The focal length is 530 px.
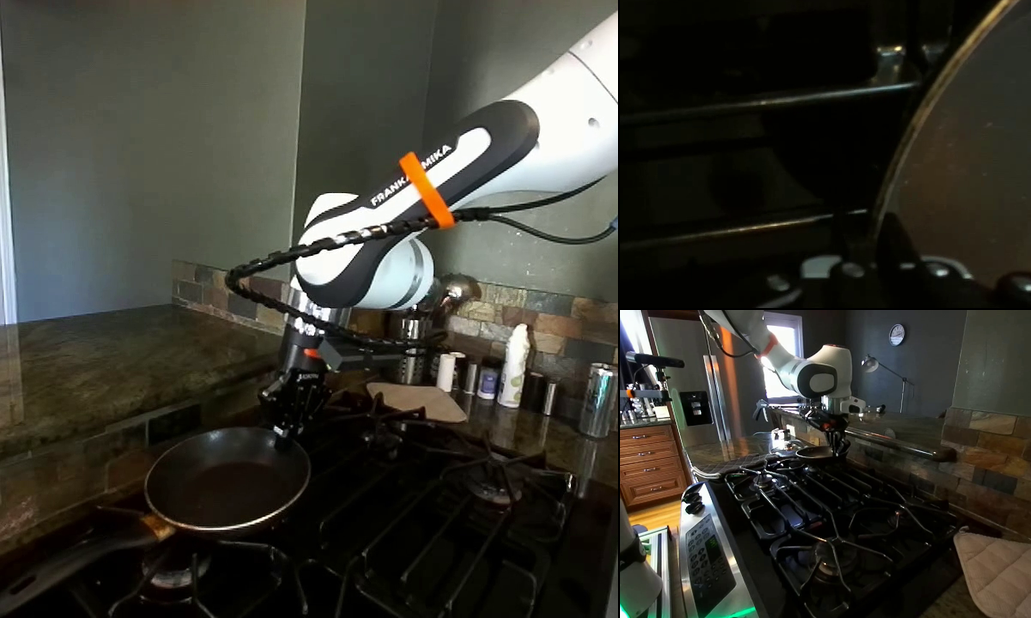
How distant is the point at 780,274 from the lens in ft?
0.398

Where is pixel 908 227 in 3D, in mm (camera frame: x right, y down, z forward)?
(27, 25, 180)

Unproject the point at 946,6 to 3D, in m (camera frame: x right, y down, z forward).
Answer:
(0.048, -0.059, 0.225)

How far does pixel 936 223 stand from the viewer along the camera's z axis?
0.605 ft

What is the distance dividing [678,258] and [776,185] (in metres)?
0.061

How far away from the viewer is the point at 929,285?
0.124 meters

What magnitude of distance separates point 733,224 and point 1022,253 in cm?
11.2

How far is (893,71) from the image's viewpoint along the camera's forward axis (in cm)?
21.9

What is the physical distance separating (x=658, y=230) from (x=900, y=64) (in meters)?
0.122

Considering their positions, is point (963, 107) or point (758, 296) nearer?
point (758, 296)

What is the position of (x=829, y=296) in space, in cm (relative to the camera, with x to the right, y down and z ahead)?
(0.1, 3.3, 12.1)

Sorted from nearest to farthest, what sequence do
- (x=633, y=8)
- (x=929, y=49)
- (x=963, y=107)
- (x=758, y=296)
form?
(x=758, y=296), (x=963, y=107), (x=633, y=8), (x=929, y=49)

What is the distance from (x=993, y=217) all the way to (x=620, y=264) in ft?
0.558

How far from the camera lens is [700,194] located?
0.806 feet

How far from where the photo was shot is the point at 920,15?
0.738 feet

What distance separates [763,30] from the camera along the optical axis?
0.717 feet

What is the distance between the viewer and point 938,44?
230 mm

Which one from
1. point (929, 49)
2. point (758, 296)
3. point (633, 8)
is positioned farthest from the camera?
point (929, 49)

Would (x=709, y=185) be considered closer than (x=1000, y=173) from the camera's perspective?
No

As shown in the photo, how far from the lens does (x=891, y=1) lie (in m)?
0.220

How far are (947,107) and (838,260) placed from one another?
61 mm

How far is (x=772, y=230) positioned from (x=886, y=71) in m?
0.080

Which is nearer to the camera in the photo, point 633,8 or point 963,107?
point 963,107
